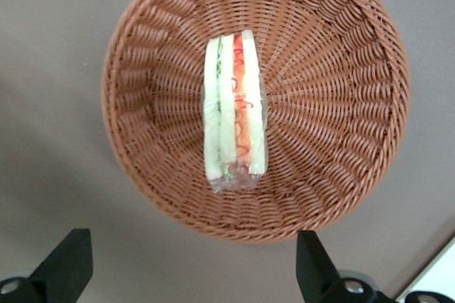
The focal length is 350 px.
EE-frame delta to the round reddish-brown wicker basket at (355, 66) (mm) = 148 to the right, 78 up, 205 forward
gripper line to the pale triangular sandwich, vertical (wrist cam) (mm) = 43 up
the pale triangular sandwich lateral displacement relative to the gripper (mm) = 24 to the right
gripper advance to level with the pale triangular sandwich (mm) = 143
